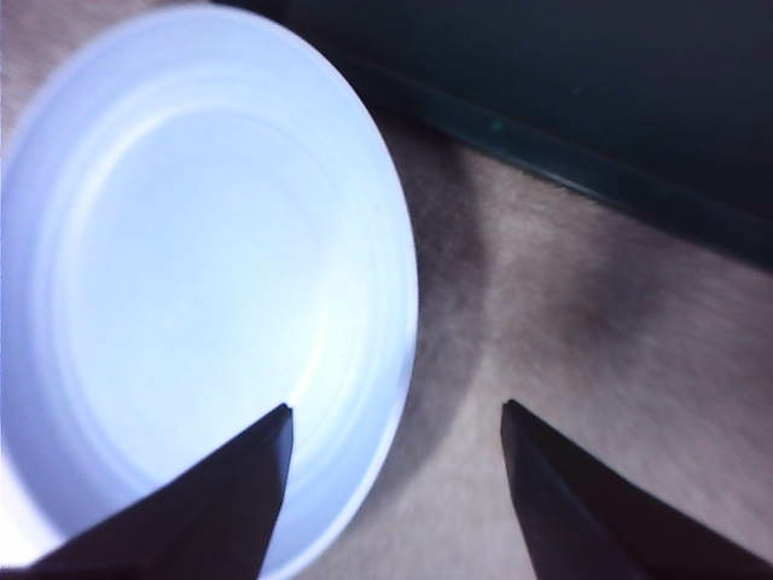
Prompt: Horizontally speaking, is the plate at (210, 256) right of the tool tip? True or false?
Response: false

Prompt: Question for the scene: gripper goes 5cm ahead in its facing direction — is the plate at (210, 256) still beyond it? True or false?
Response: true

